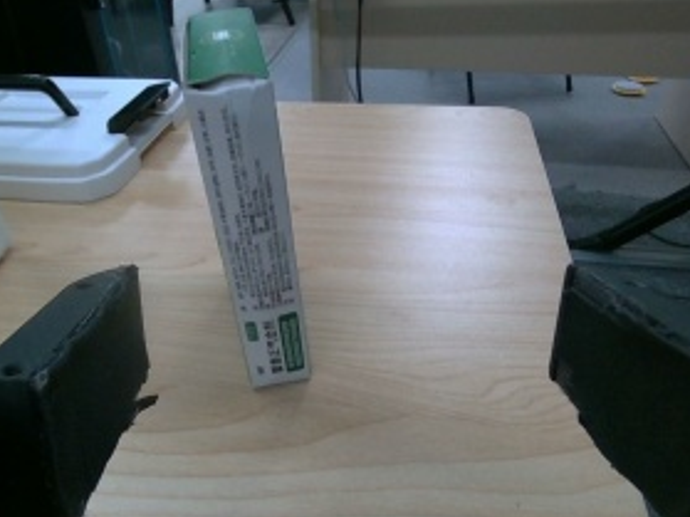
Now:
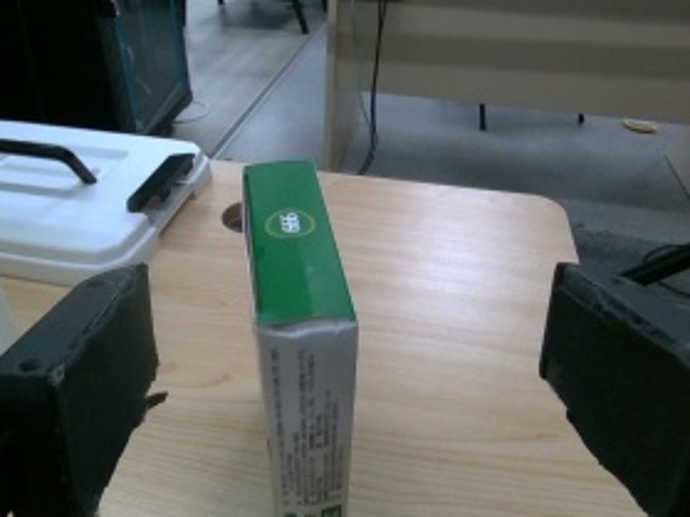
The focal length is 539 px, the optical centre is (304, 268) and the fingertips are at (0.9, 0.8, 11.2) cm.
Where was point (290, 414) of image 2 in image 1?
[228, 190]
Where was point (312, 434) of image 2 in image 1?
[252, 214]
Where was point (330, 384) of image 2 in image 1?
[257, 152]
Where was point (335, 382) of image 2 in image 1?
[261, 149]
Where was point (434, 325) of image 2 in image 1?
[404, 210]
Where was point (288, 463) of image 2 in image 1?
[236, 255]
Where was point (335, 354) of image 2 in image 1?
[256, 114]
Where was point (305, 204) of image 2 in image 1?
[237, 26]
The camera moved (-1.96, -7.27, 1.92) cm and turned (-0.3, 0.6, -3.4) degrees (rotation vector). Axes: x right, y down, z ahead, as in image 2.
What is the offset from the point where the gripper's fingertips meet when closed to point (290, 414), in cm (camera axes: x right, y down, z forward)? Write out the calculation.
Same point in image 1: (228, 190)
Lens distortion: small
Without the rotation = (228, 190) rotated by (0.3, -0.6, 3.4) degrees = (227, 182)
Parallax in y = 182 - 414 = -232 px
Pixels from centre = 182 - 268 = -86 px
Depth = (focal length * move down - pixels from centre * move ahead) / parallax = (539 * (-7.27) - (-86) * 1.92) / (-232) = (-3918.53 - (-165.12)) / (-232) = -3753.41 / (-232) = 16.2 cm
Right of the camera = (x - centre x) * depth / focal length = (290 - 304) * 16.2 / 539 = -0.4 cm
Down from the camera = (y - centre y) * depth / focal length = (414 - 268) * 16.2 / 539 = 4.4 cm
Offset = (right, down, depth) - fingertips = (-0.4, 4.4, 16.2) - (0.9, 0.8, 11.2) = (-1.3, 3.6, 5.0) cm
Between the fingers? no
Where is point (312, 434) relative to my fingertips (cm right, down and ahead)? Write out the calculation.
Same point in image 1: (252, 214)
Lens distortion: small
Without the rotation = (252, 214) rotated by (0.3, -0.6, 3.4) degrees = (250, 208)
Parallax in y = 208 - 434 = -226 px
Pixels from centre = 208 - 268 = -60 px
Depth = (focal length * move down - pixels from centre * move ahead) / parallax = (539 * (-7.27) - (-60) * 1.92) / (-226) = (-3918.53 - (-115.2)) / (-226) = -3803.33 / (-226) = 16.8 cm
Right of the camera = (x - centre x) * depth / focal length = (312 - 304) * 16.8 / 539 = 0.2 cm
Down from the camera = (y - centre y) * depth / focal length = (434 - 268) * 16.8 / 539 = 5.2 cm
Offset = (right, down, depth) - fingertips = (0.2, 5.2, 16.8) - (0.9, 0.8, 11.2) = (-0.7, 4.4, 5.6) cm
Between the fingers? no
